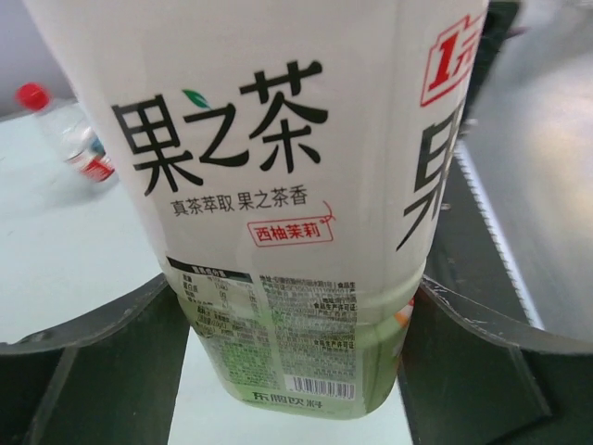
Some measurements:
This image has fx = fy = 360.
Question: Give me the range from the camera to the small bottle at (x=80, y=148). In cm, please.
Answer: It's about 49.2cm away.

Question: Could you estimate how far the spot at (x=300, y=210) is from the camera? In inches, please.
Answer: Around 3.0in.

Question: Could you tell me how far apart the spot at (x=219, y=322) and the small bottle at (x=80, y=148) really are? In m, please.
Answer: About 0.491m apart.

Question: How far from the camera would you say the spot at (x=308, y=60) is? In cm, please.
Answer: About 5.8cm from the camera.

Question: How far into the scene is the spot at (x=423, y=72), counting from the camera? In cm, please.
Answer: The depth is 6.0cm.

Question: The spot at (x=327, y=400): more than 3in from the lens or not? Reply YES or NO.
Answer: YES

